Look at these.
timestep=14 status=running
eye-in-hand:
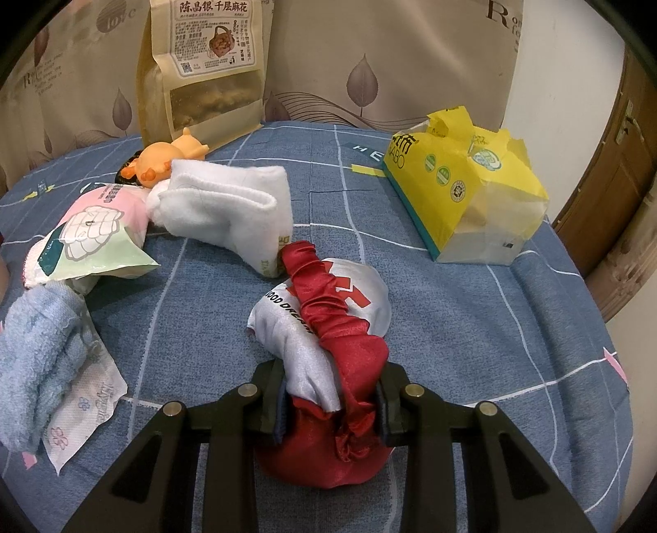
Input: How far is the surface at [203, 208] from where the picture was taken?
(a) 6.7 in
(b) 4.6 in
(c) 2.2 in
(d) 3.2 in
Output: b
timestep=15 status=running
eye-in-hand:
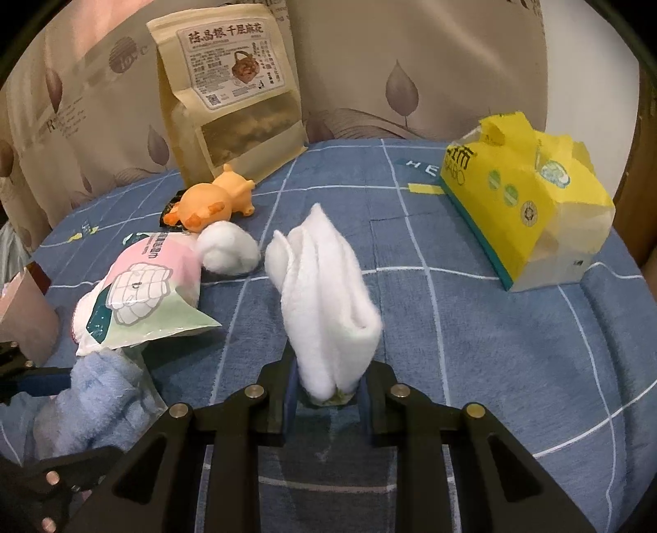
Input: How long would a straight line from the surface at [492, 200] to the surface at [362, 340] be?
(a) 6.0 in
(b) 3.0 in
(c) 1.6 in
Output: a
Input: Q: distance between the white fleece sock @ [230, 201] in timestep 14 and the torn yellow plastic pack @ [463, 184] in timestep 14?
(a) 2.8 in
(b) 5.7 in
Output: b
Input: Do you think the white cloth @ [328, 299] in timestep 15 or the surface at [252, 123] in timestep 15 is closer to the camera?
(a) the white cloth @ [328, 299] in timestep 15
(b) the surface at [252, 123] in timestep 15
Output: a
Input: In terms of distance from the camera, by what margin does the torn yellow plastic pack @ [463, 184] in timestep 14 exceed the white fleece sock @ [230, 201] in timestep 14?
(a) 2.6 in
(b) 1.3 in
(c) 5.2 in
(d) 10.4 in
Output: b
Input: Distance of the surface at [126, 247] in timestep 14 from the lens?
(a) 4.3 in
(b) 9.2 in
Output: a
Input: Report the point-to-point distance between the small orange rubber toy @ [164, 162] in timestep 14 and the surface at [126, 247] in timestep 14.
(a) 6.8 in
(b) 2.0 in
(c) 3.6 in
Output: c
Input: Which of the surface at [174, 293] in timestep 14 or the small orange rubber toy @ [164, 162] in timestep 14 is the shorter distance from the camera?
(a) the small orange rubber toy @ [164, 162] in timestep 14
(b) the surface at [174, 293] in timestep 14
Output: b
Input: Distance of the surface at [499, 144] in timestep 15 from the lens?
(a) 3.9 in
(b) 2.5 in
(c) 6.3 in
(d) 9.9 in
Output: c
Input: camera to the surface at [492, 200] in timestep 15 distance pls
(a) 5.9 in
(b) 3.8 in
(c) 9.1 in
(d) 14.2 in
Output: a
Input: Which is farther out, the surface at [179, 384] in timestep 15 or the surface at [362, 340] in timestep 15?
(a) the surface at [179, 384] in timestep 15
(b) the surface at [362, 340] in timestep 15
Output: a
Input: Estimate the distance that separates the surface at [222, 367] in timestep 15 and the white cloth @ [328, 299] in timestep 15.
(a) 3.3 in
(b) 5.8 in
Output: a
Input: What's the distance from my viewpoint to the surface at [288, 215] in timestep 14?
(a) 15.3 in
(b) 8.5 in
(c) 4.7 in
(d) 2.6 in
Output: c
